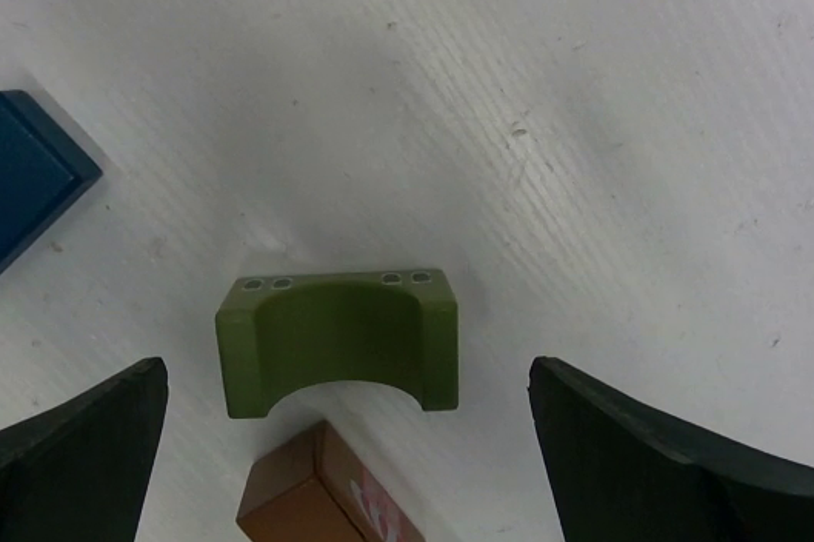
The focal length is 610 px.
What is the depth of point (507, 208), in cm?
16.6
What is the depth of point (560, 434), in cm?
12.6
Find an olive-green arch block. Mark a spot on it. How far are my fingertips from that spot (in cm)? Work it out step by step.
Where the fingertips would meet: at (351, 356), depth: about 14.9 cm
Olive-green arch block: at (294, 334), depth: about 15.9 cm
Ahead = object depth - fingertip depth = 15.9 - 14.9 = 1.0 cm
Right of the fingertips: about -1.5 cm
Down from the fingertips: about -0.4 cm
Straight-line distance = sqrt(ahead^2 + right^2 + down^2) = sqrt(1.0^2 + (-1.5)^2 + (-0.4)^2) = 1.8 cm
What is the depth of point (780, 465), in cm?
7.9
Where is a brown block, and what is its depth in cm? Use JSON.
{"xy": [316, 511], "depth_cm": 16.3}
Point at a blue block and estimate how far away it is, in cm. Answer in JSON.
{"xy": [3, 177], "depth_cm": 15.2}
